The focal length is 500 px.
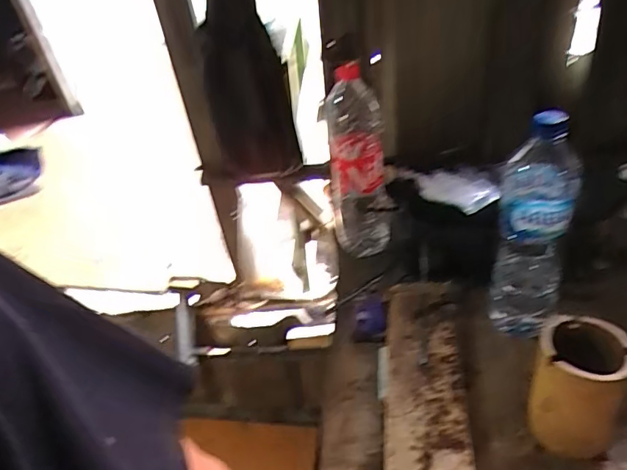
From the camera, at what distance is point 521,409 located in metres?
0.611

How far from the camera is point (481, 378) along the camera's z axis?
655mm

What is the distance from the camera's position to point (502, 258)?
2.236 ft

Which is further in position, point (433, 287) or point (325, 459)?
point (433, 287)

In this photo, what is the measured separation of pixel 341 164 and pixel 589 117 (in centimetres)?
55.7

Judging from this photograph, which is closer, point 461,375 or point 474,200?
point 461,375

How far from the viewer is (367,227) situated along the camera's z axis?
36.52 inches

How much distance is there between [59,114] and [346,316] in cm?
218.7

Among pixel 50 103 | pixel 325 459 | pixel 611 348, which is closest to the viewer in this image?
pixel 611 348

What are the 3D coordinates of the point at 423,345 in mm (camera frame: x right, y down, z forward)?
(153, 154, 687)

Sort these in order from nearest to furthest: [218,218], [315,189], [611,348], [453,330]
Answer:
[611,348]
[453,330]
[315,189]
[218,218]

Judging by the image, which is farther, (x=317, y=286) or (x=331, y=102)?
(x=317, y=286)

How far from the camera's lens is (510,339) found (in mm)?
711

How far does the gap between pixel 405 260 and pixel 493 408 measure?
0.268 meters

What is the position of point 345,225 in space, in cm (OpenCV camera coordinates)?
(6.2, -1.9, 94.5)

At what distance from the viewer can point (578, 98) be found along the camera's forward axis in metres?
0.960

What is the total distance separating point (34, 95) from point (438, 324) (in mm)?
2390

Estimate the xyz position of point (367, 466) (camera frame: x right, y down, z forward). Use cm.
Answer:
(6.3, 27.3, 58.5)

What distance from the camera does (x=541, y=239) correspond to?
1.950 ft

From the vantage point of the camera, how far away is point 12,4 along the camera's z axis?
89.26 inches

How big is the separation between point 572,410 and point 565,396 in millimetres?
19

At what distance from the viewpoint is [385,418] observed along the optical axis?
607 millimetres

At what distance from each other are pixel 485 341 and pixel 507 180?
0.241 m
